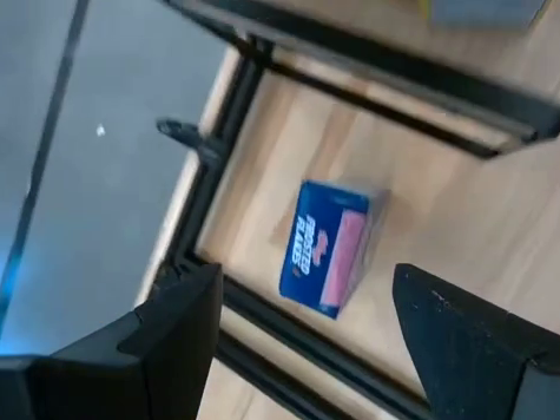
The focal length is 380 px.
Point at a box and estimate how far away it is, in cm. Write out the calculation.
Location: (337, 214)
Edge pixels: (316, 309), (344, 185)
Span in pixels = √((344 - 316)² + (309 - 185)²) = 127 px
Physical span ≈ 7.1 cm
Distance = focal length × physical span / span in pixels = 380 × 7.1 / 127 = 21.2 cm
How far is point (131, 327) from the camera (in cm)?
6.8
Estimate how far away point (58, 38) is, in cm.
160.7
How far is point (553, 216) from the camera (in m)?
0.275
